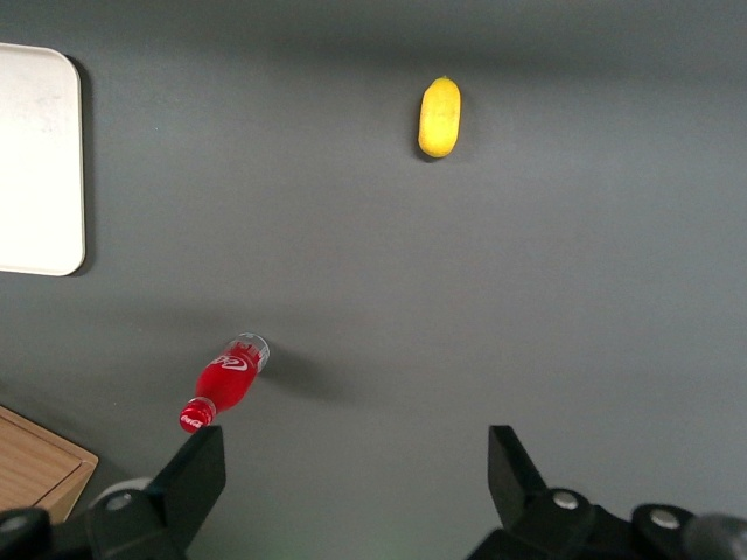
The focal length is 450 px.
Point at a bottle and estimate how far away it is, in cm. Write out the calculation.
Position in the image: (224, 382)
Endpoints: (205, 370), (241, 397)
Apparent size = sqrt((241 - 205)**2 + (397 - 370)**2) = 45 px
Actual size ~ 4.9 cm
Distance = focal length * actual size / apparent size = 450 * 4.9 / 45 = 49.0 cm
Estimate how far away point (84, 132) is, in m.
0.541
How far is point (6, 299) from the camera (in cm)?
57.7
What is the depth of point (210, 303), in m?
0.585
